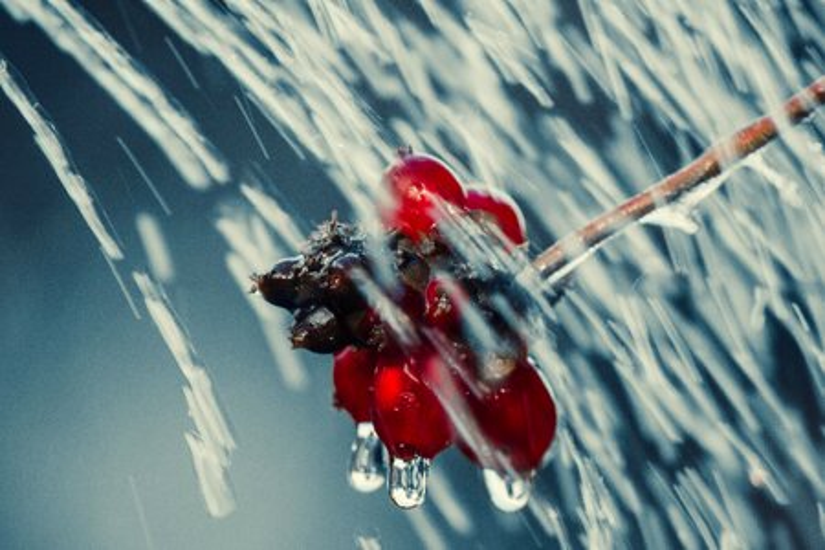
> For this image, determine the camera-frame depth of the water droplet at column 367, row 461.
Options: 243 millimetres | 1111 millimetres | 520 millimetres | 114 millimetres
114 millimetres
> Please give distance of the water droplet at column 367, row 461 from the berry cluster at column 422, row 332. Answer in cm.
1.5 centimetres
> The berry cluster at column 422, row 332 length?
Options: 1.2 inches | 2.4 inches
1.2 inches
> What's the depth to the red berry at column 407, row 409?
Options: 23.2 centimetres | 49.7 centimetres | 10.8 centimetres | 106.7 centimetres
10.8 centimetres
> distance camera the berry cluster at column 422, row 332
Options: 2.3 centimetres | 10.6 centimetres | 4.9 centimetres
10.6 centimetres
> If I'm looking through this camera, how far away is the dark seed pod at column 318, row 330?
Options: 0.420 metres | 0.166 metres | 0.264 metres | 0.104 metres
0.104 metres
